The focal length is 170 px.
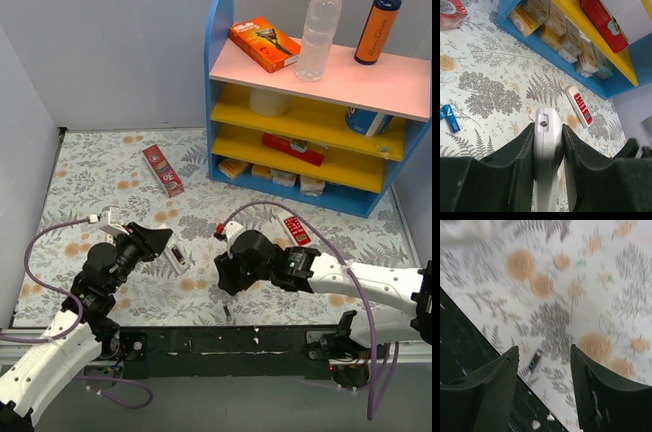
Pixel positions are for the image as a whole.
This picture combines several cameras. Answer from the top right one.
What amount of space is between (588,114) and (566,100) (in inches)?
3.66

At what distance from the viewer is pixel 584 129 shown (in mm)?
524

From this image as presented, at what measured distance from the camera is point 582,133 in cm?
50.7

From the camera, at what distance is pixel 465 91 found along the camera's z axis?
29.7 cm

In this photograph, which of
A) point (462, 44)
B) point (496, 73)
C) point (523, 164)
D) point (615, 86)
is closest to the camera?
point (523, 164)

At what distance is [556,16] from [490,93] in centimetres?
31.9

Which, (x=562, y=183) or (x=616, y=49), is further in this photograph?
(x=616, y=49)

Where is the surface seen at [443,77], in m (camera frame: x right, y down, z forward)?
(-0.163, -0.045, 0.278)

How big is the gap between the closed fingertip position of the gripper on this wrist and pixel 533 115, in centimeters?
24.0

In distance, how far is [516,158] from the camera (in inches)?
3.02

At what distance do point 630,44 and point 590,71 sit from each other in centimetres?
27.0

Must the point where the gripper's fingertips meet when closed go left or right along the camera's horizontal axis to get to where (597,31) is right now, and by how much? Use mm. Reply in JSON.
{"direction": "right", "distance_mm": 140}

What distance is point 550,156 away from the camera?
0.360 ft

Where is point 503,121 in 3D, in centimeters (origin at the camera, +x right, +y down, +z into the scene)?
(-8.1, 3.0, 32.8)

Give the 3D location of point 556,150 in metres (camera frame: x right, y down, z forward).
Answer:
(0.007, 0.029, 0.111)

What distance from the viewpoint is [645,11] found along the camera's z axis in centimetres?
76.2

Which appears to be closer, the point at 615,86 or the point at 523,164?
the point at 523,164

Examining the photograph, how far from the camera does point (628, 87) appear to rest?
645 millimetres

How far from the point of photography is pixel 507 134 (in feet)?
1.066

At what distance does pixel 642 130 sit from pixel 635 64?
28.8cm

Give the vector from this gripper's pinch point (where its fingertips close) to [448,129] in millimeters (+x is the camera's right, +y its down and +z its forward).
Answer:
(-147, 15, 107)

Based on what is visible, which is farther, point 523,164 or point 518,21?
point 518,21

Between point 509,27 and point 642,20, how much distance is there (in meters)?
0.659

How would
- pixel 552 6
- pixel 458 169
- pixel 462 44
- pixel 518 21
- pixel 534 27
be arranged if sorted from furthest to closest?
pixel 552 6, pixel 534 27, pixel 518 21, pixel 462 44, pixel 458 169

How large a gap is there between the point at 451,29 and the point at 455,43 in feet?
0.095

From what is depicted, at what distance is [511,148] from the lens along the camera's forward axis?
90 millimetres

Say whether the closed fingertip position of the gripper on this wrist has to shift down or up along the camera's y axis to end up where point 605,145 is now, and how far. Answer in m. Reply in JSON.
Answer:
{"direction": "down", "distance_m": 0.115}
